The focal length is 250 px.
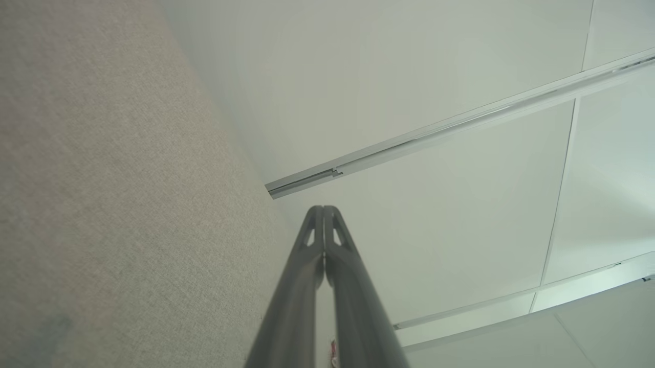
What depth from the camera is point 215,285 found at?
23.1 centimetres

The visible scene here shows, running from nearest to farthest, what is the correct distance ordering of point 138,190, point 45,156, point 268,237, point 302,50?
point 45,156
point 138,190
point 268,237
point 302,50

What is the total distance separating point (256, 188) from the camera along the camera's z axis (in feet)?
1.316

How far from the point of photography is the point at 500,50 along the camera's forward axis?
1.580 feet

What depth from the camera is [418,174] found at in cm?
67.6

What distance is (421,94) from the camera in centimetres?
52.8

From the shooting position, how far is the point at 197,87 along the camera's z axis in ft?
1.083

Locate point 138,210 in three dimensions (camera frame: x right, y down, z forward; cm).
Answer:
(-13.8, 2.4, 18.1)

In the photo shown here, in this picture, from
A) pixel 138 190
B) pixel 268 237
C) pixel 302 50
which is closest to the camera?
pixel 138 190

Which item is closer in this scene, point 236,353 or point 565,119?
point 236,353

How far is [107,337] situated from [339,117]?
522 mm

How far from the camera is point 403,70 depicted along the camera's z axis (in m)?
0.497

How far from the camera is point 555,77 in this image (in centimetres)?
52.0

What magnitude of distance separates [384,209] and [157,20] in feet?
2.129

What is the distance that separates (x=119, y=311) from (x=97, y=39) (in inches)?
8.22

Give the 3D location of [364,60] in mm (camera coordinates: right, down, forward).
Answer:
(74, -235, 497)

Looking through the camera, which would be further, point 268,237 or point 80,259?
point 268,237

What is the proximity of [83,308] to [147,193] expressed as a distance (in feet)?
0.283

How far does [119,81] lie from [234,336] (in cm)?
24.6

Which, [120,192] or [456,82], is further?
[456,82]

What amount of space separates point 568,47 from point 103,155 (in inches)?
29.94

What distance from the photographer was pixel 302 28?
1.589ft

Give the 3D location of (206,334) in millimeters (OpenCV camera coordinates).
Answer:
(-99, 129, 204)
